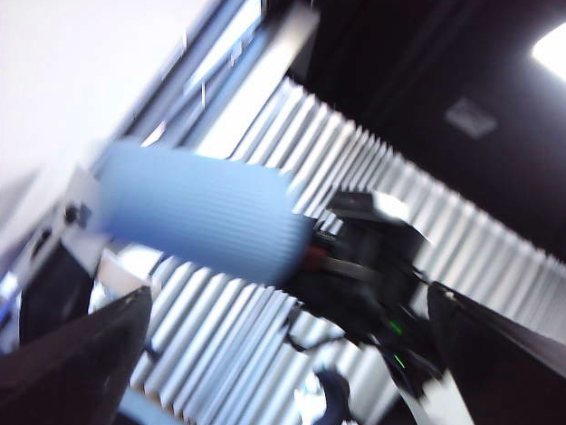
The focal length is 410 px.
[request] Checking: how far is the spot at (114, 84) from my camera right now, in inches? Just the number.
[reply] 50.9
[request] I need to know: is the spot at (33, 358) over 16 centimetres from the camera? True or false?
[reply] False.
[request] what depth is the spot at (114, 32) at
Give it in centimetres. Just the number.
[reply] 114.6
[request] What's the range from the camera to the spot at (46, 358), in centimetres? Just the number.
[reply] 8.7
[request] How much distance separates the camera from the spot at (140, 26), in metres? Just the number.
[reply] 1.258
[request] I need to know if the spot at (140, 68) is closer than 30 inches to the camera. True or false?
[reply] False.
